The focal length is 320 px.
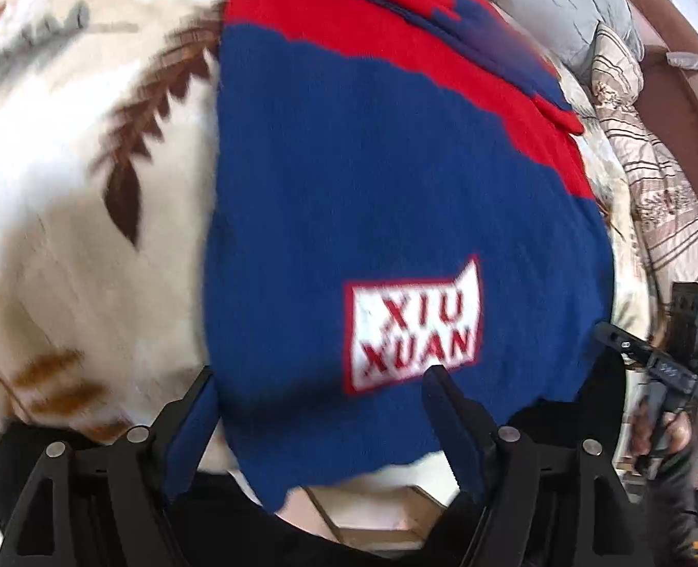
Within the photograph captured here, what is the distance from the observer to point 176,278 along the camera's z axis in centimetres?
9.8

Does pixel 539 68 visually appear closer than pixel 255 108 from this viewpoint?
No

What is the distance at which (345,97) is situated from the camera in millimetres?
128

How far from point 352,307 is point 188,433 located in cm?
7.2

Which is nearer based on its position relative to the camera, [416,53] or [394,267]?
[394,267]

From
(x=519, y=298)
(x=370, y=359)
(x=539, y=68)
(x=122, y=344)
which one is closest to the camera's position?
(x=122, y=344)

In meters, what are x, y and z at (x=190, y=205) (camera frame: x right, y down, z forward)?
(-0.057, -0.029, 0.102)

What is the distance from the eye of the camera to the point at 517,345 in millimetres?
172

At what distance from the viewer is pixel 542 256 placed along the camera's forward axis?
18.2 centimetres

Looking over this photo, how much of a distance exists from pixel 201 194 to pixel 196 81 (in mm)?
60

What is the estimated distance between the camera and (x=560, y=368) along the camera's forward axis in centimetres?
21.9

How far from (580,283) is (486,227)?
136mm

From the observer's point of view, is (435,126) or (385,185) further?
(435,126)

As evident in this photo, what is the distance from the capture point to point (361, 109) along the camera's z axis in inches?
5.16

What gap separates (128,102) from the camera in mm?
93

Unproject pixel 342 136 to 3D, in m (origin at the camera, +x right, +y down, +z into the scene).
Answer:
(-0.002, -0.063, 0.124)

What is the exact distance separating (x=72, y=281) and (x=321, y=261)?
0.305 ft

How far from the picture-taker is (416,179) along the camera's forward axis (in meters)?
0.14

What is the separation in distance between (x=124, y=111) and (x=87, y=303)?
8.0 cm

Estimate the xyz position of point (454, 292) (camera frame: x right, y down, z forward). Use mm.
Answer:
(49, 4, 142)

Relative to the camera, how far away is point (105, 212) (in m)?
0.09

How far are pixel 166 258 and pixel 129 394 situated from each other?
0.05m

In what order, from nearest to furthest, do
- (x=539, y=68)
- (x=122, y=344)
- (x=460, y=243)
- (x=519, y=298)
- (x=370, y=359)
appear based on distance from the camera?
(x=122, y=344), (x=370, y=359), (x=460, y=243), (x=519, y=298), (x=539, y=68)
